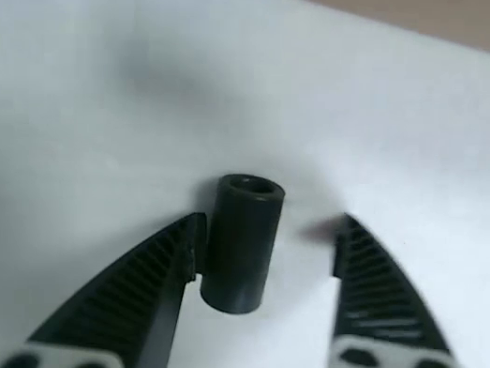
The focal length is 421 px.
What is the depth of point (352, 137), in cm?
12.1
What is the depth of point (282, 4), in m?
0.11
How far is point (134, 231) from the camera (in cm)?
13.1
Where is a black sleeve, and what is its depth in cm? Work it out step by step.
Pixel: (242, 243)
Edge pixels: (208, 238), (272, 251)
Span in the image = √((272 - 208)² + (251 - 238)²) = 65 px
Real span ≈ 2.0 cm
Depth = focal length · real span / span in the image = 421 · 2.0 / 65 = 13.0 cm
